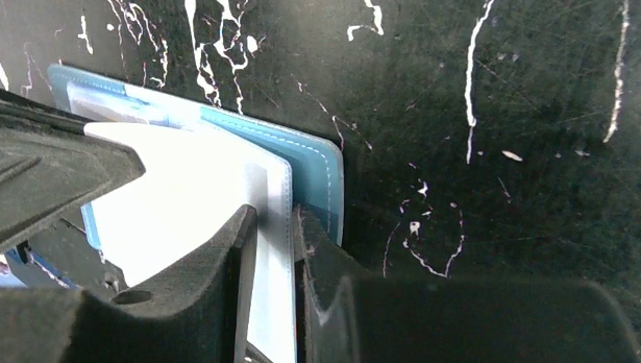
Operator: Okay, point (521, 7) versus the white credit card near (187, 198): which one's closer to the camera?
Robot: point (521, 7)
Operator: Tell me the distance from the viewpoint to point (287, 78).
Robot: 0.134 m
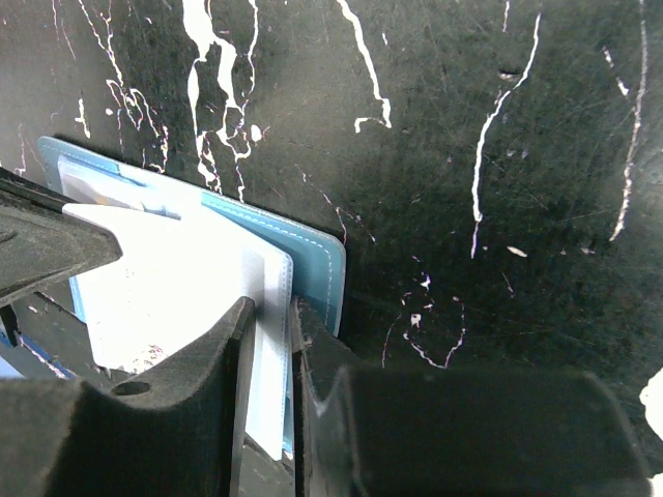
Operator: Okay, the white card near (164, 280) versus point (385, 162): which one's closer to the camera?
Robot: point (385, 162)
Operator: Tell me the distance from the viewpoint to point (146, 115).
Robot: 0.156 m
